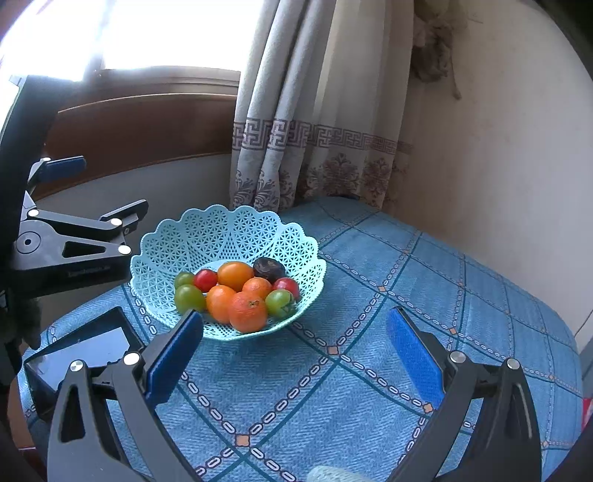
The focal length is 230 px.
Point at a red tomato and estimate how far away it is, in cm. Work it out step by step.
Location: (285, 283)
Edges: (276, 281), (299, 292)
Span in the image = √((299 - 276)² + (292 - 281)²) = 25 px
Real span ≈ 2.7 cm
Depth = focal length × real span / span in the image = 230 × 2.7 / 25 = 24.8 cm
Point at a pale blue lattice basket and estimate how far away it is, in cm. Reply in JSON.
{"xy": [208, 238], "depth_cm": 30.7}
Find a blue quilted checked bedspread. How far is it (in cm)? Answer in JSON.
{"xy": [324, 390], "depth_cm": 17.6}
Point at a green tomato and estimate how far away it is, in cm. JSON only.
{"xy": [188, 297], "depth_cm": 20.1}
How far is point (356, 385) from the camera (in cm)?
18.1
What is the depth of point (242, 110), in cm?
30.8
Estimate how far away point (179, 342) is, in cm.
7.8
